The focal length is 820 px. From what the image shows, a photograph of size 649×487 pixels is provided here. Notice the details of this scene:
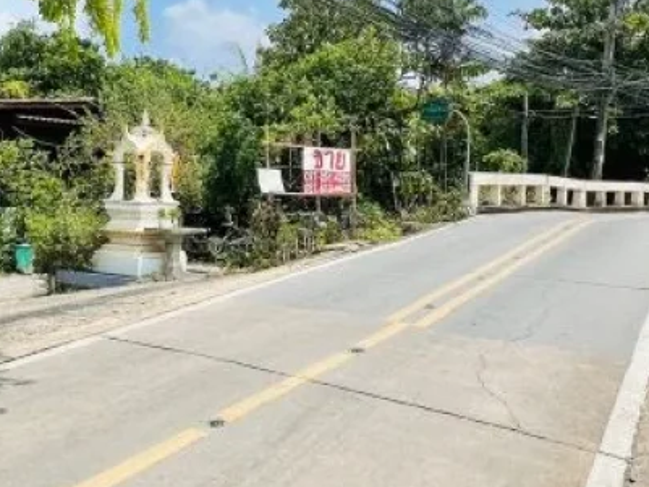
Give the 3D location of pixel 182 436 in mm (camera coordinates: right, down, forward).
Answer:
(-924, 1242, 5303)

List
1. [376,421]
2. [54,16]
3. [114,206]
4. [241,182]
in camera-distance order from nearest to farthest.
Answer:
[54,16], [376,421], [114,206], [241,182]

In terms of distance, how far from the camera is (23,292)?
1767cm

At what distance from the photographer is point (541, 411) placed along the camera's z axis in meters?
6.23

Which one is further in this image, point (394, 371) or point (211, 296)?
point (211, 296)

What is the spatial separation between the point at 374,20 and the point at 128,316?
1524 centimetres

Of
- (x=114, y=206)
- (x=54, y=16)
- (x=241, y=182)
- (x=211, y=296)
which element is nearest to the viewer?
(x=54, y=16)

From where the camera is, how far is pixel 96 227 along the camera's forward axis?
1721 cm

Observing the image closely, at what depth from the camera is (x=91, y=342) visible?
7901 mm

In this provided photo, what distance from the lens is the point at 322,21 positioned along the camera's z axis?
117 ft

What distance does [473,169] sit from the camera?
43.2m

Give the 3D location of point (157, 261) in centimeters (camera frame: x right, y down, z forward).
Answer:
(-350, 37, 1702)

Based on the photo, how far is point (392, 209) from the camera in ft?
82.9

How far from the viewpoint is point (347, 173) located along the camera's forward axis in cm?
2034

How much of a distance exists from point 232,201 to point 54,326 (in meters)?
14.3

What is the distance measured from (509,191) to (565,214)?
10.0 feet

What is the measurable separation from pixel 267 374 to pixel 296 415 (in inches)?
41.8

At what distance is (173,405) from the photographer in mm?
5942

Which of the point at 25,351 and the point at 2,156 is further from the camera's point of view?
the point at 2,156

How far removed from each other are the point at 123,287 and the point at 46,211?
8.68 meters

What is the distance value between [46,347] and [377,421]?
359 centimetres

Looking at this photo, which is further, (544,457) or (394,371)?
(394,371)

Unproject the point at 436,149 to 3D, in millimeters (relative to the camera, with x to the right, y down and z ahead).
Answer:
(4127, -3512, 30762)
